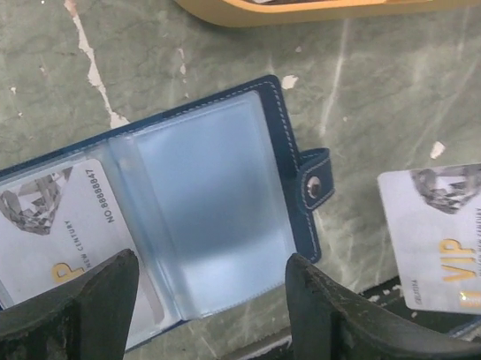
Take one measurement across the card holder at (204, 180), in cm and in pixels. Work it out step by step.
True size: about 9.7 cm
Opposite edges: (103, 134), (173, 325)
Size in pixels = sqrt((173 - 103)^2 + (325 - 134)^2) = 203 px
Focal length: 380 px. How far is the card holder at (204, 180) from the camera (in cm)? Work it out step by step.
Depth = focal length * true size / size in pixels = 380 * 9.7 / 203 = 18.2 cm
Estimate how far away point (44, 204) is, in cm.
15.1
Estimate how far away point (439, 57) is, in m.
0.207
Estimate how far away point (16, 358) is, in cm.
6.3
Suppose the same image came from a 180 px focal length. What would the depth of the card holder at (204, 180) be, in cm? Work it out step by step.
Depth = focal length * true size / size in pixels = 180 * 9.7 / 203 = 8.6 cm
